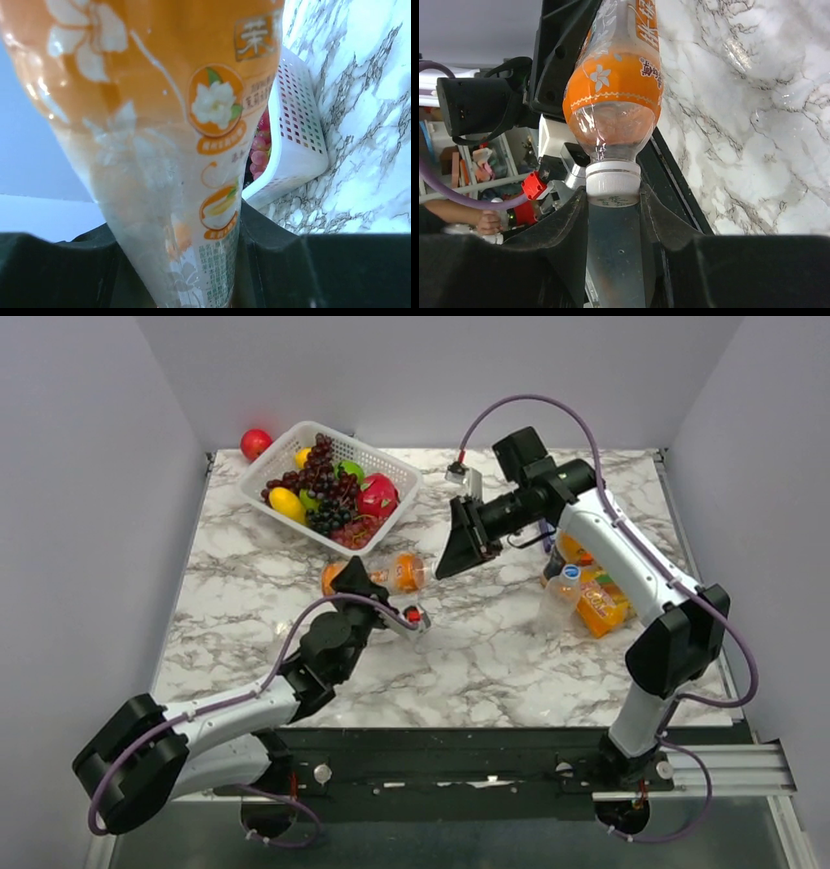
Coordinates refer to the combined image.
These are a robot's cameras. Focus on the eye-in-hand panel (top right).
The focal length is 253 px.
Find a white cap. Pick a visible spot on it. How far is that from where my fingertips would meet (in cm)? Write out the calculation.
Where the fingertips would meet: at (615, 188), depth ≈ 14.9 cm
White cap: at (613, 186), depth ≈ 12.5 cm
Forward = object depth - fingertip depth = 12.5 - 14.9 = -2.4 cm
Right of the fingertips ≈ 0.0 cm
Down from the fingertips ≈ -0.4 cm
Distance = √(forward² + right² + down²) = √((-2.4)² + 0.0² + (-0.4)²) = 2.4 cm
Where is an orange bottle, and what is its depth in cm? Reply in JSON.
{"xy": [615, 83], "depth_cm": 12.4}
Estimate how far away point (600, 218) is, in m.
0.682
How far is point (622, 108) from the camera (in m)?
0.127
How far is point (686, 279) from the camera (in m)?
0.043
